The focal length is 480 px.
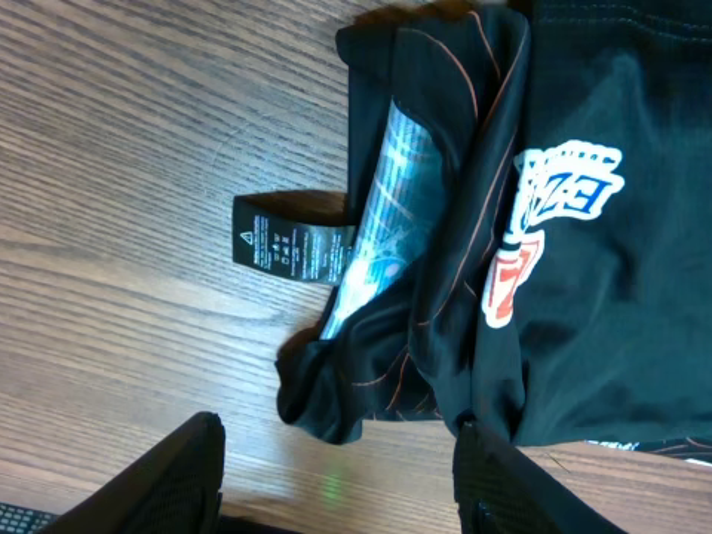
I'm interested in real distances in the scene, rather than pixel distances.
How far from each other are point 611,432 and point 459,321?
110 millimetres

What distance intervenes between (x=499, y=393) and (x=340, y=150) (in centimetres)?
10.1

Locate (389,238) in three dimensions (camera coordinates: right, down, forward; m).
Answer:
(0.012, -0.010, 0.168)

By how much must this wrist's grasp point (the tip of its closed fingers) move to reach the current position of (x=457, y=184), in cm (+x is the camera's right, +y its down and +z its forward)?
(3.2, -5.7, 3.9)

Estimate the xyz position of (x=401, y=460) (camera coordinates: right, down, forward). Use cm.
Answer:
(2.6, 11.1, 27.6)

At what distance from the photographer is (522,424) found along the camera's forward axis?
0.19m

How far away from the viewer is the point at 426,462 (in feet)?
0.90

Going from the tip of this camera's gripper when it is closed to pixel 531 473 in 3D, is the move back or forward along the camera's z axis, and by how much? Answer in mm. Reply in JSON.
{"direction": "back", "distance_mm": 25}

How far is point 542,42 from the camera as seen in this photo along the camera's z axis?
0.12 metres

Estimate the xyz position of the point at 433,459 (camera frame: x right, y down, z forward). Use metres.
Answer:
(0.044, 0.109, 0.273)

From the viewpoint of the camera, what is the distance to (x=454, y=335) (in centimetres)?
15.0

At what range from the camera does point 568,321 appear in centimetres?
17.1

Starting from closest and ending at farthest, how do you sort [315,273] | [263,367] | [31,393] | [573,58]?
1. [573,58]
2. [315,273]
3. [263,367]
4. [31,393]

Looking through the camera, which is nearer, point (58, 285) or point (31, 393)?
point (58, 285)

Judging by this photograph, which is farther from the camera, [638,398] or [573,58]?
[638,398]

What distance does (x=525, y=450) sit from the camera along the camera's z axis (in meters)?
0.26

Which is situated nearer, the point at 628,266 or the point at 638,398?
the point at 628,266

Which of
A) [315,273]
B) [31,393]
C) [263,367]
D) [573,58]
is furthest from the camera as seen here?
[31,393]

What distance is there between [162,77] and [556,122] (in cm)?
11.5

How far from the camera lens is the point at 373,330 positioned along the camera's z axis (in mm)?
185

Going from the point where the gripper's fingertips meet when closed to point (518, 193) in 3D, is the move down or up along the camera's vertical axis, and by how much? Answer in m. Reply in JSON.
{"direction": "up", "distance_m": 0.053}

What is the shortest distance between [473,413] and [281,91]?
12.7 cm

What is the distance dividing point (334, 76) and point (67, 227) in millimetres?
120

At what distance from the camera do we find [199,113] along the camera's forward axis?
0.15m

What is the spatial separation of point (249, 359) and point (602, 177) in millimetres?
165

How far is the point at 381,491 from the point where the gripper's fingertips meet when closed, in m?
0.23

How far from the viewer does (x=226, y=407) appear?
25.0cm
